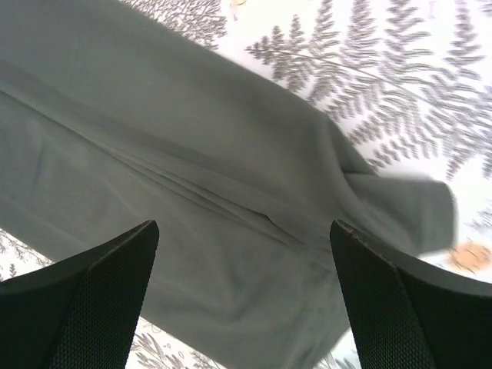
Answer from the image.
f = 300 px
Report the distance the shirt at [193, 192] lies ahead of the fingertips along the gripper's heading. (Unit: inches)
2.1 in
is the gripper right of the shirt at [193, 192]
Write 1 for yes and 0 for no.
1
